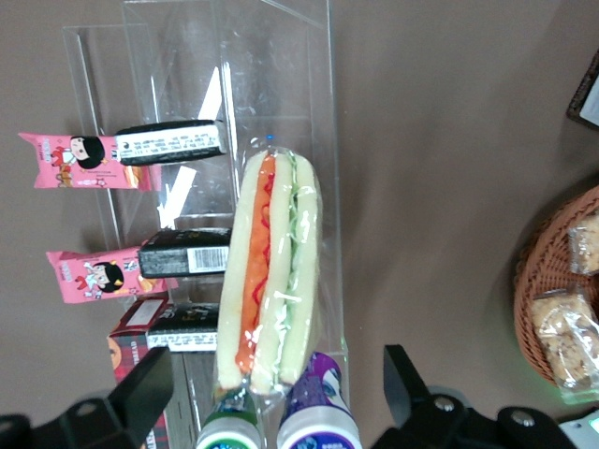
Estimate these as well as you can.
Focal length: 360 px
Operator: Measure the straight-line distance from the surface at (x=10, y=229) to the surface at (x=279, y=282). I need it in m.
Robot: 0.389 m
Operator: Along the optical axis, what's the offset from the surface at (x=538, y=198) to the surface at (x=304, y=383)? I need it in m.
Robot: -0.166 m
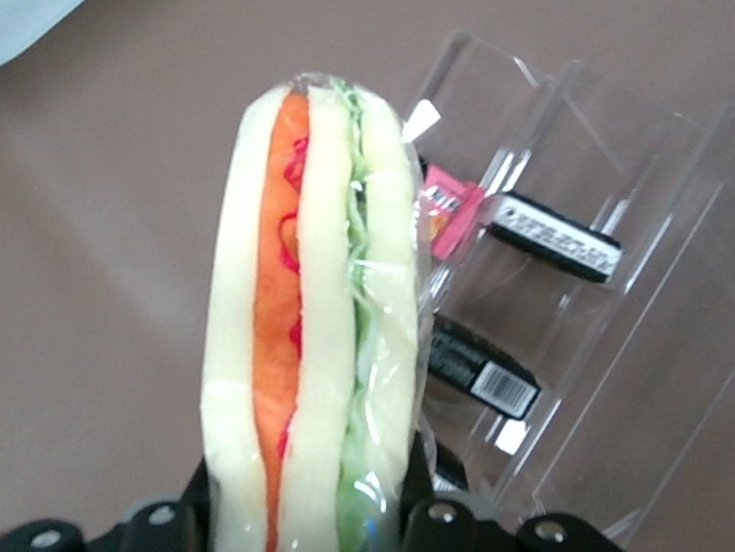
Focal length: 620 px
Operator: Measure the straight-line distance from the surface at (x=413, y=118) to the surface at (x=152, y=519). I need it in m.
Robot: 0.423 m
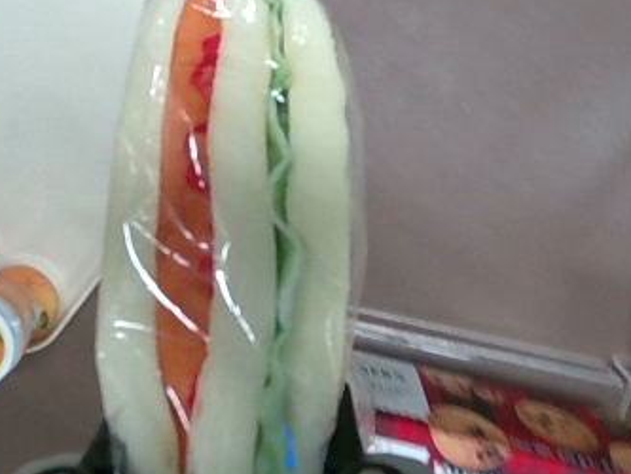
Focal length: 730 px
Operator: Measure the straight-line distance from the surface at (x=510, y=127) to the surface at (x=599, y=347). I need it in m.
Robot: 0.162 m
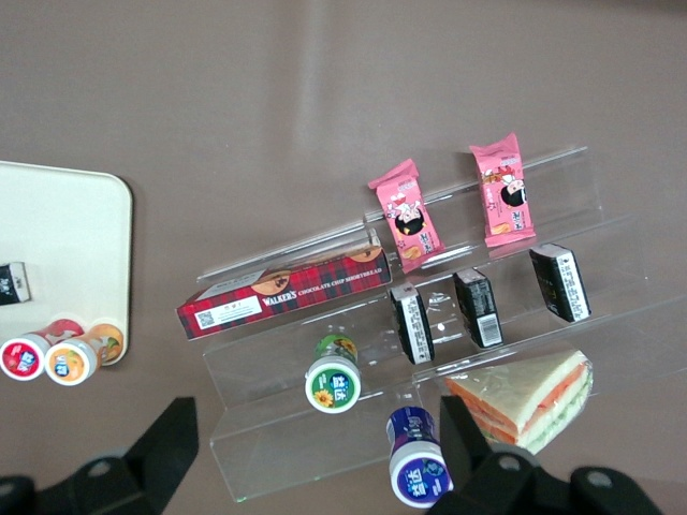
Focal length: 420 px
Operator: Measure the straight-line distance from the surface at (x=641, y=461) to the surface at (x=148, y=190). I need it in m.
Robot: 0.798 m
